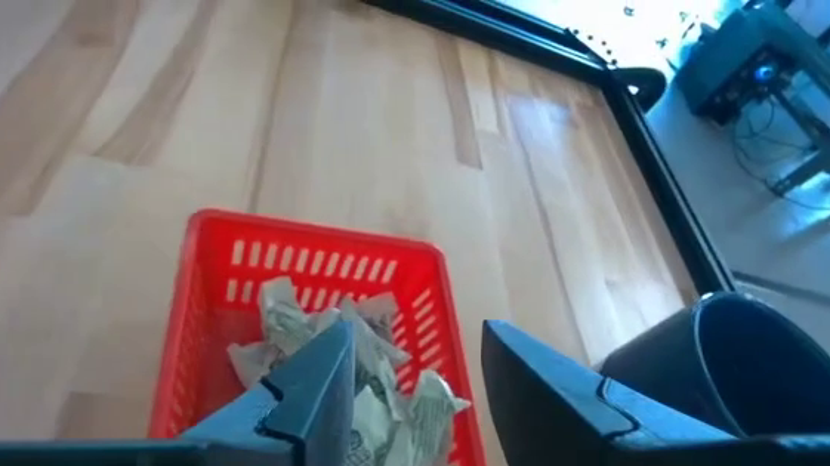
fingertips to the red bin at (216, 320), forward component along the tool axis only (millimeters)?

Around 105 millimeters

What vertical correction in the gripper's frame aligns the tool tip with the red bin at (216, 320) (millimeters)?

Down 48 millimeters

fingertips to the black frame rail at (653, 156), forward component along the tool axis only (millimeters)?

Around 369 millimeters

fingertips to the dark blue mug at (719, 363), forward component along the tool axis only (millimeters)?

Around 128 millimeters

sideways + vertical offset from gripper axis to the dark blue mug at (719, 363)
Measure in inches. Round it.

Right 7 inches; down 3 inches

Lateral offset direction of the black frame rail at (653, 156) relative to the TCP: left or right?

Right

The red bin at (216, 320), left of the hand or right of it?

Left

